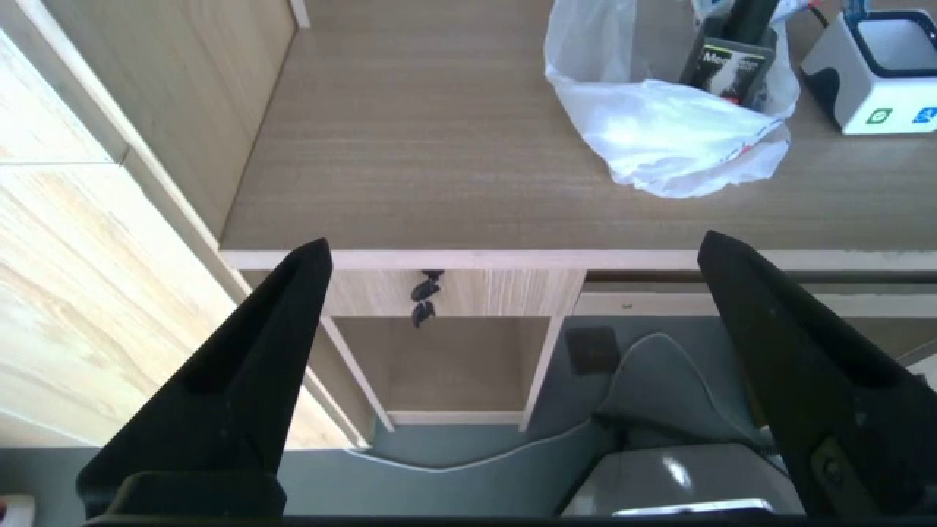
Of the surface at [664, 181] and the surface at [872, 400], the surface at [872, 400] is higher.
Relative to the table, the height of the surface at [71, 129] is 13.6cm.
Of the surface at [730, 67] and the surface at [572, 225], the surface at [730, 67] is higher.
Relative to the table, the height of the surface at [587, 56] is 3.1cm.
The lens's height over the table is 32.7cm.
